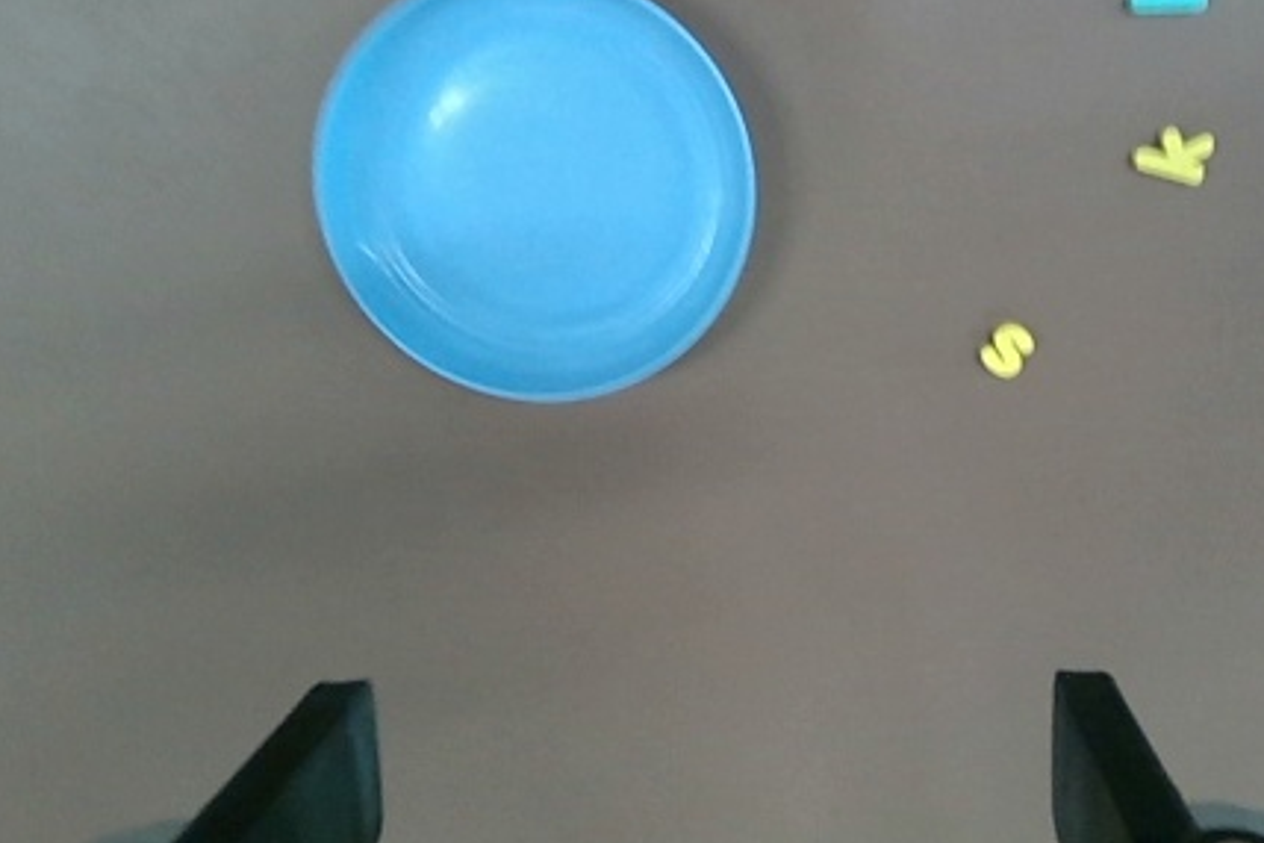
Compute the depth of the blue plate at 531,148 in camera coordinates.
Answer: 52.7 cm, roughly.
Is the blue plate at 531,148 small enough across to fit a 36 cm opening?
Answer: yes
